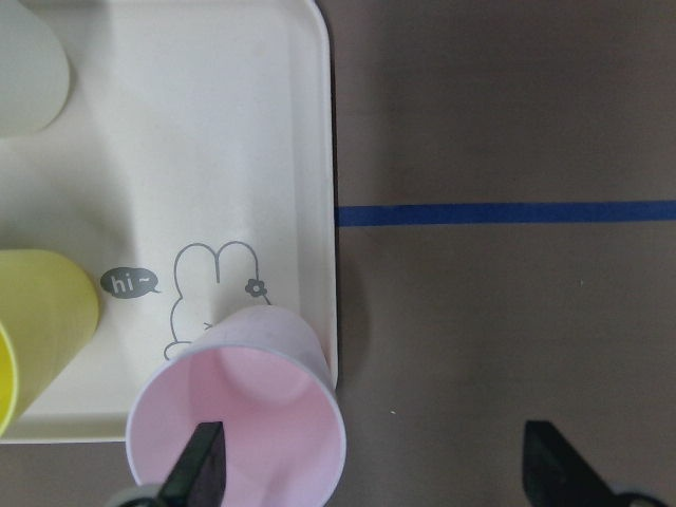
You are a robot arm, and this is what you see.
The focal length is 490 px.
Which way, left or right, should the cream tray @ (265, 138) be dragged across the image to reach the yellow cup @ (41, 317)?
left
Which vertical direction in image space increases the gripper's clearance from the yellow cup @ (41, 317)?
down
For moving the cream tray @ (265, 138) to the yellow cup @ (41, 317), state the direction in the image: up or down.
down
